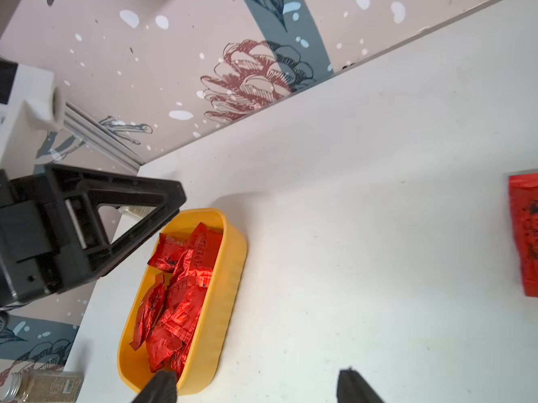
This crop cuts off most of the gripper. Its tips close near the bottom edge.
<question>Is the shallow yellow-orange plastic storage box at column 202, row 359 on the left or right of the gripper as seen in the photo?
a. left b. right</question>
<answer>a.</answer>
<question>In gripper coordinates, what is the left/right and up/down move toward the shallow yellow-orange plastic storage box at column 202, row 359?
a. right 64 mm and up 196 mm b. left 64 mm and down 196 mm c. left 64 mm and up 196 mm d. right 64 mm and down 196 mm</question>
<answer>b.</answer>
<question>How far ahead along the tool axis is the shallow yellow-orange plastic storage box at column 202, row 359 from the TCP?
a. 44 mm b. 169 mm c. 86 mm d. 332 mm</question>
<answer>b.</answer>
